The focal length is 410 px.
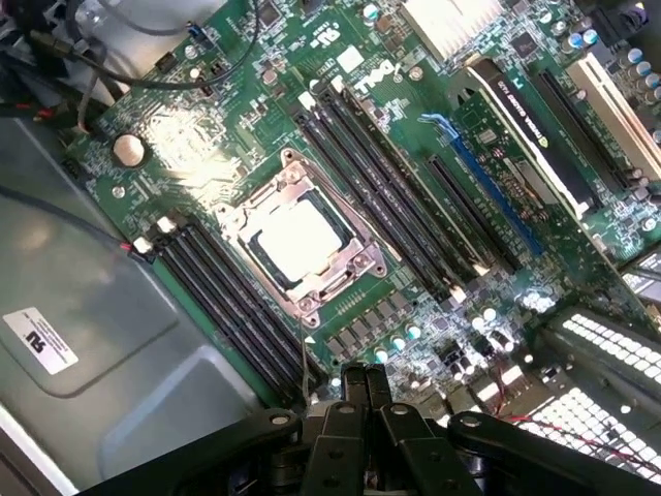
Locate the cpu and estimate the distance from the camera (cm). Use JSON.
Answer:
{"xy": [296, 239], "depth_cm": 26.0}

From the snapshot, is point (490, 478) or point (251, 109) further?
point (251, 109)

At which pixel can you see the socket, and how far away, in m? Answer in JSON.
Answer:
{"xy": [355, 267], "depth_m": 0.263}

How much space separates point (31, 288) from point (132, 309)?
0.194 feet

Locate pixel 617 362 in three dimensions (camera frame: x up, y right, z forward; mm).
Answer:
(-54, 142, 199)

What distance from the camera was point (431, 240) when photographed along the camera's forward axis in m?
0.261

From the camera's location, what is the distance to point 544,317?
0.268 m

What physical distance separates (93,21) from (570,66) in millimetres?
307

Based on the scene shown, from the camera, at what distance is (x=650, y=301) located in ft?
0.724

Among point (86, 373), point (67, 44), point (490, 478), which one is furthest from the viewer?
point (67, 44)

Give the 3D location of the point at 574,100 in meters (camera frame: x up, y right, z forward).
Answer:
(0.093, 0.150, 0.246)

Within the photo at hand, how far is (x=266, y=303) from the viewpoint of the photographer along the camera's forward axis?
27.4 centimetres

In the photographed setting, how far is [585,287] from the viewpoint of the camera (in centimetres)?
23.2

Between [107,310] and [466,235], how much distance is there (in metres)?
0.216

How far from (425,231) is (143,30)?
0.231m

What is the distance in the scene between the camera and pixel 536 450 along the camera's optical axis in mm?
86

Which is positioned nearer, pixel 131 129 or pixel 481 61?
pixel 481 61

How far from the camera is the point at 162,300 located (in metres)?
0.266

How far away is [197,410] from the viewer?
0.224m
